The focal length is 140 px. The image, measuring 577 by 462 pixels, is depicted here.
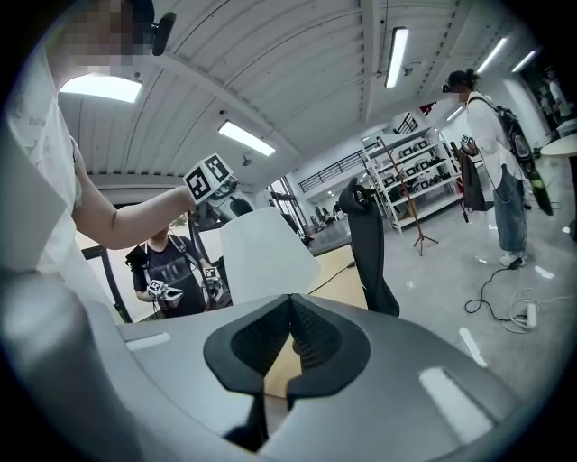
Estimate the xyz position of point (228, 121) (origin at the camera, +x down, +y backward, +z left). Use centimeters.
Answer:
(-125.9, -129.5, 73.5)

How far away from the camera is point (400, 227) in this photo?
7.774 feet

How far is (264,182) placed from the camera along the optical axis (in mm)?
4095

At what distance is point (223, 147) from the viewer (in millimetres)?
2111

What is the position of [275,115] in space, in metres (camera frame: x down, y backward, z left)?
(-1.868, -1.884, 0.251)

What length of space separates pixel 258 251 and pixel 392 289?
163.3cm

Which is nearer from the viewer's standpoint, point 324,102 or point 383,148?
point 324,102

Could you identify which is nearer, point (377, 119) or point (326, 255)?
point (326, 255)

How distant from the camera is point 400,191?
7.926 ft

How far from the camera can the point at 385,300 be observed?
51.5 centimetres

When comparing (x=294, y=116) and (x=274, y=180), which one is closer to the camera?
(x=294, y=116)

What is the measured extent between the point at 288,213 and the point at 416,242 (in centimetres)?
370.5

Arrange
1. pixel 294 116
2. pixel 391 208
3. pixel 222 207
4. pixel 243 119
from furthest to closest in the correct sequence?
1. pixel 391 208
2. pixel 294 116
3. pixel 243 119
4. pixel 222 207

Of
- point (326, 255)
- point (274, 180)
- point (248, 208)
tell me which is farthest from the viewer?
point (274, 180)

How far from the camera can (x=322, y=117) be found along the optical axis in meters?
2.348

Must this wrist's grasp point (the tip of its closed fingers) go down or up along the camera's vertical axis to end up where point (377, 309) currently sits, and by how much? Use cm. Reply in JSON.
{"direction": "down", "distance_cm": 30.6}

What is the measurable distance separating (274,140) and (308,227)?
126.02 inches

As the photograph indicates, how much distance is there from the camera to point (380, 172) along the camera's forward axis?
2.527 meters

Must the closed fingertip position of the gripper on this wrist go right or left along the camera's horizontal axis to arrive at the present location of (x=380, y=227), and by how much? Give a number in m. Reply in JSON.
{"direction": "right", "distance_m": 0.331}

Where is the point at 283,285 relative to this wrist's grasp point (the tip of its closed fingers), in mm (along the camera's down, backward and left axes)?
(40, -101, 4)

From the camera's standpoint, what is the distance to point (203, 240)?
2.620 m

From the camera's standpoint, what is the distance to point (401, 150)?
2263mm

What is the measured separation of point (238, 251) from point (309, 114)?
2.940m

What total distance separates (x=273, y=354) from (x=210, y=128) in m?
2.466

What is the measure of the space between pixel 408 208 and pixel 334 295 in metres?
3.144

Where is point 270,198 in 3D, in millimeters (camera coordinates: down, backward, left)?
(-991, -4507, 690)

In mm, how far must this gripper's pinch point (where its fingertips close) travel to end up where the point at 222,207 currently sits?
235
